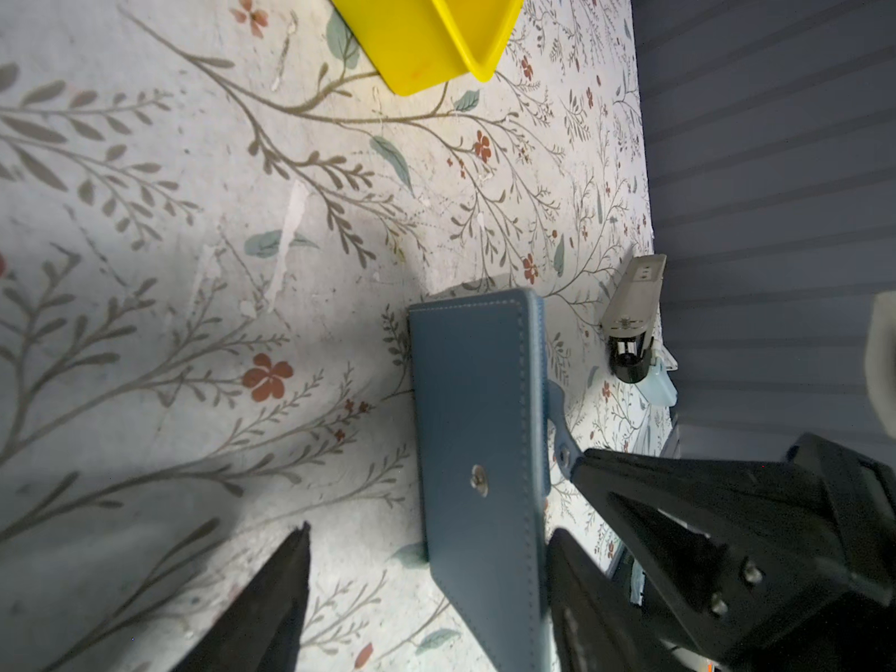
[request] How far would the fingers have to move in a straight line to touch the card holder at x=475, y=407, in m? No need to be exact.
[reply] 0.04 m
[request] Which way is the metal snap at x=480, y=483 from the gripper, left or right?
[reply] Right
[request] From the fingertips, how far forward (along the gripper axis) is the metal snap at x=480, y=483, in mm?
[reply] 22 mm
